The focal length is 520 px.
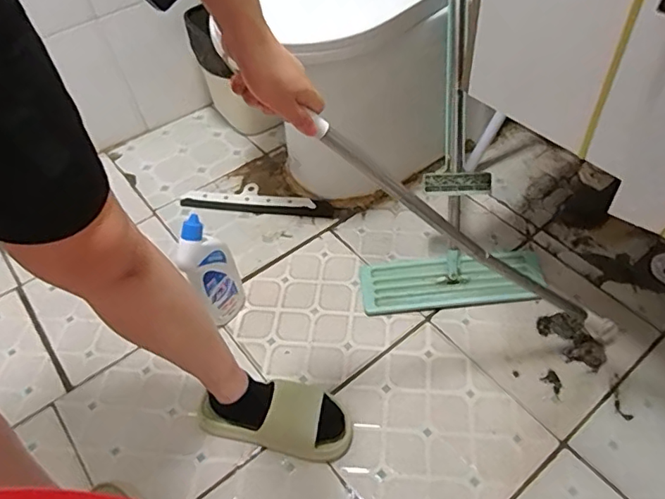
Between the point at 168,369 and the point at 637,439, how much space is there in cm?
75.9

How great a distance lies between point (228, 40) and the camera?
0.437 meters

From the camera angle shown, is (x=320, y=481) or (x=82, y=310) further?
(x=82, y=310)

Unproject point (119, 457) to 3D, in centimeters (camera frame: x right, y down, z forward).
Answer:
(-32.7, 32.1, 81.7)

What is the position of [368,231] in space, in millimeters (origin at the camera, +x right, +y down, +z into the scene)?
(77, -37, 1077)

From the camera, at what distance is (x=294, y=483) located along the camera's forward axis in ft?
2.554

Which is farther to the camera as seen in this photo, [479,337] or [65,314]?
[65,314]

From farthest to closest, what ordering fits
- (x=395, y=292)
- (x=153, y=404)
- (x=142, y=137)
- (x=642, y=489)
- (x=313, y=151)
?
(x=142, y=137)
(x=313, y=151)
(x=395, y=292)
(x=153, y=404)
(x=642, y=489)

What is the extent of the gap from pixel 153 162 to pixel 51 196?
84.3 centimetres

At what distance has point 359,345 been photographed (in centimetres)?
91.1

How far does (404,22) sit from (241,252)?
1.756ft

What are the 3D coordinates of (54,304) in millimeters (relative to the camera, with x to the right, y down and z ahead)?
(-527, 104, 1016)

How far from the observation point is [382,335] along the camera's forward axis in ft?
3.019

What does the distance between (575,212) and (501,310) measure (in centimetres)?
32.6

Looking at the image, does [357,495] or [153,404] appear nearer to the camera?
[357,495]

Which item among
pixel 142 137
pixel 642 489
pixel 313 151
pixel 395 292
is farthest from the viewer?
pixel 142 137

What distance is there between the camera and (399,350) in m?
0.897

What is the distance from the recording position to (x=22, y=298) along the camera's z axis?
1036mm

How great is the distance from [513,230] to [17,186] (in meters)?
0.880

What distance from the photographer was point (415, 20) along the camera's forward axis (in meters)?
0.899

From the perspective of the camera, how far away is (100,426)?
0.858 metres

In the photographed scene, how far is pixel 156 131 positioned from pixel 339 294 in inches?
27.05

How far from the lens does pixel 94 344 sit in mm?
955
